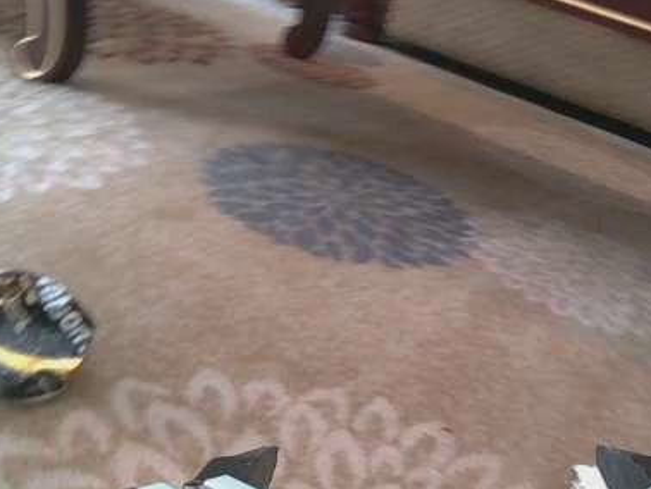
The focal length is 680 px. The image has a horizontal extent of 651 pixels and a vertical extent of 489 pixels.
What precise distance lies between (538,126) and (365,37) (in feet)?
2.071

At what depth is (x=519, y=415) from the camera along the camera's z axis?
1.816 ft

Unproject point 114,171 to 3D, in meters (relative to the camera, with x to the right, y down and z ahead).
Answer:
(-0.241, -0.083, 0.822)

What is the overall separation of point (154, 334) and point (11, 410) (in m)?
0.129

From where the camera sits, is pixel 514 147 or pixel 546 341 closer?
pixel 546 341

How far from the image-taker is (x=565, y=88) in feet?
5.667

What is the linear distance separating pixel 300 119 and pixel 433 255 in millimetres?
461

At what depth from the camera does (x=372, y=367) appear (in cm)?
57.8

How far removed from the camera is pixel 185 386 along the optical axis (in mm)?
511

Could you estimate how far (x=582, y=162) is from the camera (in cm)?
138.2

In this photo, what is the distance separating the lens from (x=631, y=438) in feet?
1.820

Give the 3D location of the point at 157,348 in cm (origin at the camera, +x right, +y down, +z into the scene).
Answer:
(-13.1, 8.3, 54.6)

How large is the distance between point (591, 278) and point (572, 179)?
450 millimetres

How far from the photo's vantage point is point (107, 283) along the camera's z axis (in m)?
0.613

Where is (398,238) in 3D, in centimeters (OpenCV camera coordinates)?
(9.1, -0.7, 83.3)

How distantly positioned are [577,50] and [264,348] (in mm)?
1439

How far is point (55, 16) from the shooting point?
0.978m

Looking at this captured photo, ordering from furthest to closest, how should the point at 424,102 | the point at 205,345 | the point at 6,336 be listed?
the point at 424,102, the point at 205,345, the point at 6,336

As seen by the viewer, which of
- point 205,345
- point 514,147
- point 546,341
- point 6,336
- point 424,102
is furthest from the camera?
point 424,102

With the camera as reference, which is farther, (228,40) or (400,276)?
(228,40)

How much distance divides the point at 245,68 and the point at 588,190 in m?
0.706

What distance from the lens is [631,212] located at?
1.149m

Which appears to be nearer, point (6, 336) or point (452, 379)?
point (6, 336)
